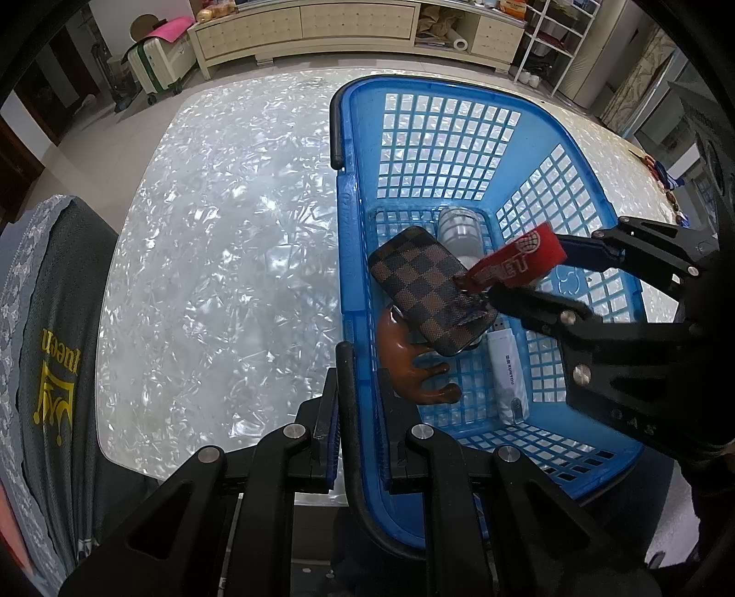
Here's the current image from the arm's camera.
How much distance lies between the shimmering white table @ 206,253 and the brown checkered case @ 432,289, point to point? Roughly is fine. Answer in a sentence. A string stretched from the shimmering white table @ 206,253 to the brown checkered case @ 432,289 would measure 224 mm.
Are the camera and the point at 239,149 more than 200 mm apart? Yes.
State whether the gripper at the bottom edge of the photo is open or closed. Partly open, astride the basket rim
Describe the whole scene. A blue plastic basket holding a brown checkered case, a clear container and a few other items sits on a shimmering white table. A black gripper reaches in from the right with a red item in its jaws, while another pair of black jaws is at the near rim of the basket. A pale cabinet, a suitcase and a white shelf rack stand in the background.
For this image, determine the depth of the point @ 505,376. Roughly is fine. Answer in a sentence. The camera sees the point @ 505,376 at a depth of 219 mm.
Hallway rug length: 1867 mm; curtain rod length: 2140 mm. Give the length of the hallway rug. 1867 mm
